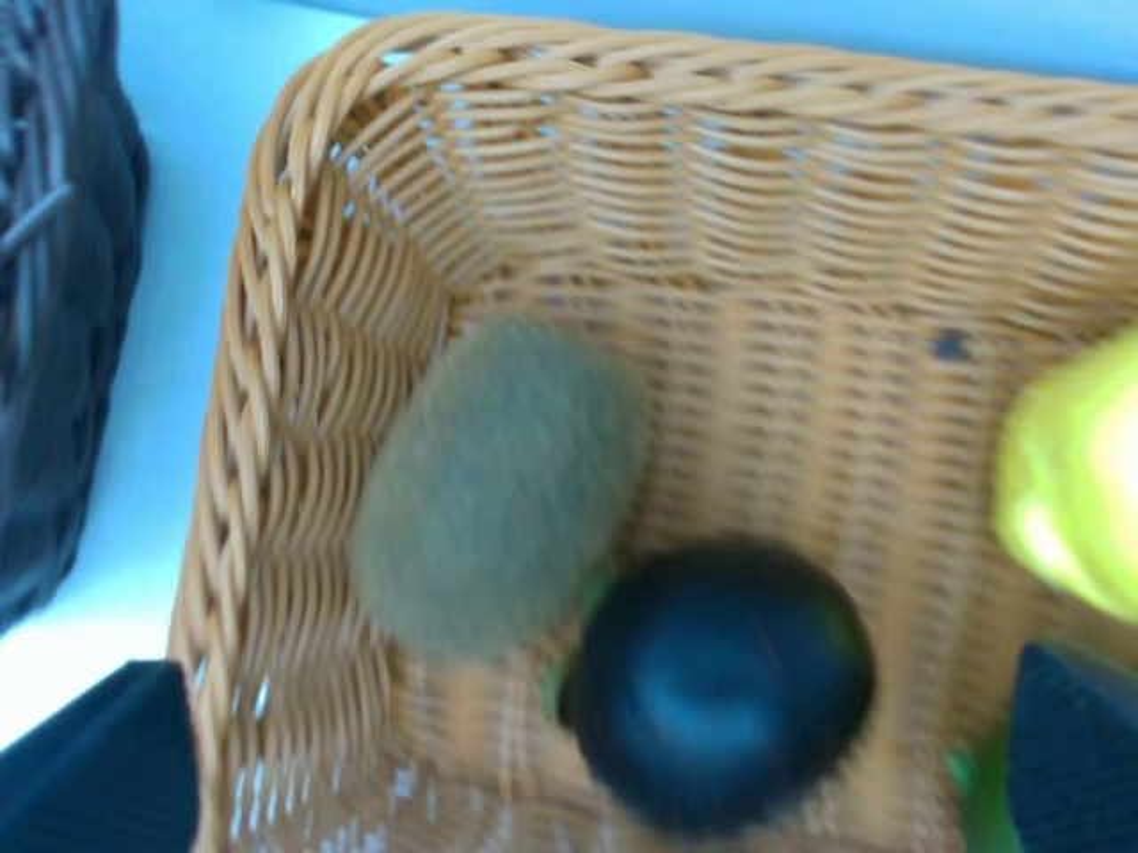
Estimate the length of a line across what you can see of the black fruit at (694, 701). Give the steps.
Real span: about 6.2 cm
Endpoints: (610, 786), (824, 573)
Apparent span = sqrt((824 - 610)^2 + (786 - 573)^2) = 302 px
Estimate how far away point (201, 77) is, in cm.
29.1
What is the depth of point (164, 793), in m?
0.111
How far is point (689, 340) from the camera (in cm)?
27.9
